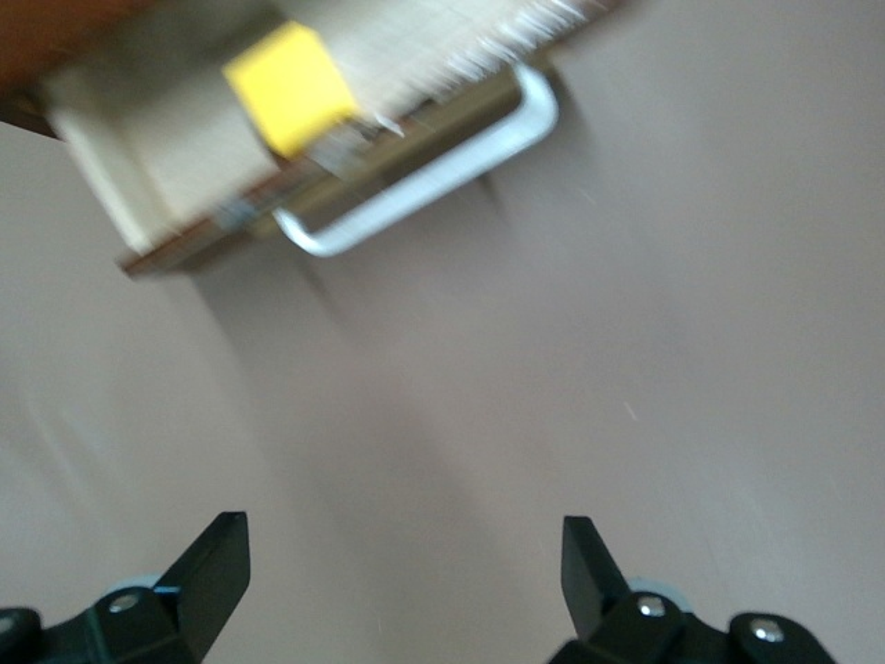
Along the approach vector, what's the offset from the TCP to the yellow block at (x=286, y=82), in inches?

~5.7 in

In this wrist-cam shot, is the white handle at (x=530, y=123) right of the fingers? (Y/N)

Y

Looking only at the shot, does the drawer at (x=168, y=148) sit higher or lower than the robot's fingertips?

higher

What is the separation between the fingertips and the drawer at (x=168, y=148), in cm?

~30.4 cm

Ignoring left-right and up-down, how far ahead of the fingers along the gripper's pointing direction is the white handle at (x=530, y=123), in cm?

~16.4 cm

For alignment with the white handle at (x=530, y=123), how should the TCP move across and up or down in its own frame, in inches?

2.4 in right, 6.4 in up

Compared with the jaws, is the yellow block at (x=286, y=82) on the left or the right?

left

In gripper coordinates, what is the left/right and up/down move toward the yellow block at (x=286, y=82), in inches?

2.9 in left, 7.1 in up

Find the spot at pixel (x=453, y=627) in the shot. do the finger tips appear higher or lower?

higher

